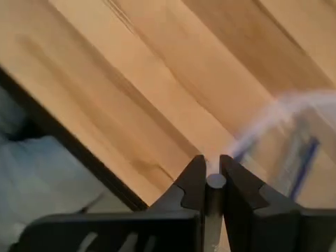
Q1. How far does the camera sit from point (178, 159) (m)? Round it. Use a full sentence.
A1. Looking through the camera, point (178, 159) is about 0.24 meters away.

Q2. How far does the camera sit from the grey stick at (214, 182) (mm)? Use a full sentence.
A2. The grey stick at (214, 182) sits 83 millimeters from the camera.

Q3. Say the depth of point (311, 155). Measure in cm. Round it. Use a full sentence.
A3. From where the picture was taken, point (311, 155) is about 20 centimeters away.

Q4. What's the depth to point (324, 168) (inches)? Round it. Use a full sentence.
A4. Along the camera's viewing axis, point (324, 168) is 8 inches out.

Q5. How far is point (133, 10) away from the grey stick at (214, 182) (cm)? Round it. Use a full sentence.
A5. The direct distance between point (133, 10) and the grey stick at (214, 182) works out to 19 centimeters.

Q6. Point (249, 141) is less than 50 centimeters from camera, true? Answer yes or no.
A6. yes

